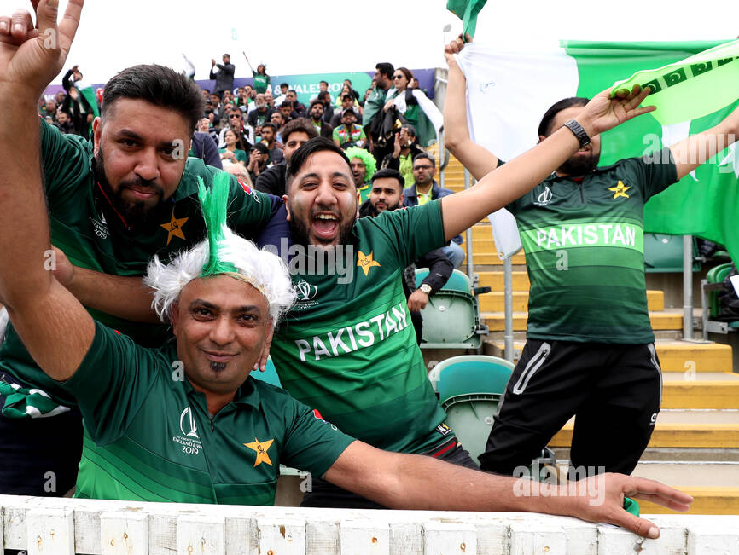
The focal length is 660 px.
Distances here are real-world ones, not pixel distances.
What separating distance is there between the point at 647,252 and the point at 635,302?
15.1 feet

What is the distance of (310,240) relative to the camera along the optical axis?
2274mm

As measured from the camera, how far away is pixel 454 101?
3.10m

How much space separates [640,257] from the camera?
3.03m

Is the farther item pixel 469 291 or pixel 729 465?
pixel 469 291

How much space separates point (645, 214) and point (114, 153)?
10.3 ft

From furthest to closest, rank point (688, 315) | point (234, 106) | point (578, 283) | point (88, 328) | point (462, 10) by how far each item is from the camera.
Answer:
point (234, 106)
point (688, 315)
point (462, 10)
point (578, 283)
point (88, 328)

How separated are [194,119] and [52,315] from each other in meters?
0.87

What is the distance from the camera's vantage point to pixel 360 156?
5987 millimetres

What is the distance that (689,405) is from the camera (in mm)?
4661

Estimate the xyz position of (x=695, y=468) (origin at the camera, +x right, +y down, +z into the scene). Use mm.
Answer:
(1946, 1152, 4116)

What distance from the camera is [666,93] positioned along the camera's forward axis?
3309 millimetres

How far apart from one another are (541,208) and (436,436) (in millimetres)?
1334

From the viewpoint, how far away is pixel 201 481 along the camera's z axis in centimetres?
157

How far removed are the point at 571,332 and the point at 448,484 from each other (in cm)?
144

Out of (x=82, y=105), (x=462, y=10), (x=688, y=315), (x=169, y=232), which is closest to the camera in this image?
(x=169, y=232)

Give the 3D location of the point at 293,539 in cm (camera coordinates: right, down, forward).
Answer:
(-15, 53, 130)

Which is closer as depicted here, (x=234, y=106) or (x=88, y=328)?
(x=88, y=328)

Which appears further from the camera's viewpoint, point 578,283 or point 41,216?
point 578,283

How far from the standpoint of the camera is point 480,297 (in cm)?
628

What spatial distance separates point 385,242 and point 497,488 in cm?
101

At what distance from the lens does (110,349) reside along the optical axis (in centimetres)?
153

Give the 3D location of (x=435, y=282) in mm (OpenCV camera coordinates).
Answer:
(496, 42, 5104)
